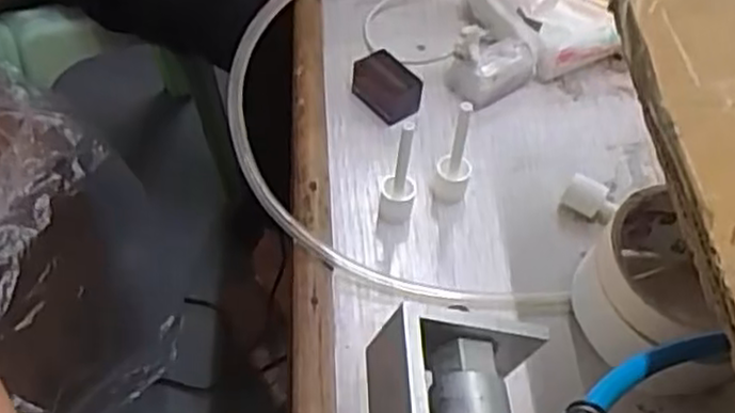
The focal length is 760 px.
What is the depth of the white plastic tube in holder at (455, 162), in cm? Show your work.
Endpoints: (471, 103), (438, 201)
Physical span ~ 5.4 cm
Span in pixels = sqrt((471 - 438)**2 + (201 - 103)**2) = 103 px
Depth = focal length * physical span / span in pixels = 760 * 5.4 / 103 = 39.8 cm
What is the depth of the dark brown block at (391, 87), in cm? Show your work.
Endpoints: (357, 60), (415, 113)
Physical span ~ 4.7 cm
Span in pixels = sqrt((415 - 357)**2 + (113 - 60)**2) = 79 px
Depth = focal length * physical span / span in pixels = 760 * 4.7 / 79 = 45.2 cm
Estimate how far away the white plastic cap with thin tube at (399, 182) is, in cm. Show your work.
Endpoints: (402, 124), (396, 224)
Physical span ~ 5.2 cm
Span in pixels = sqrt((402 - 396)**2 + (224 - 124)**2) = 100 px
Depth = focal length * physical span / span in pixels = 760 * 5.2 / 100 = 39.5 cm
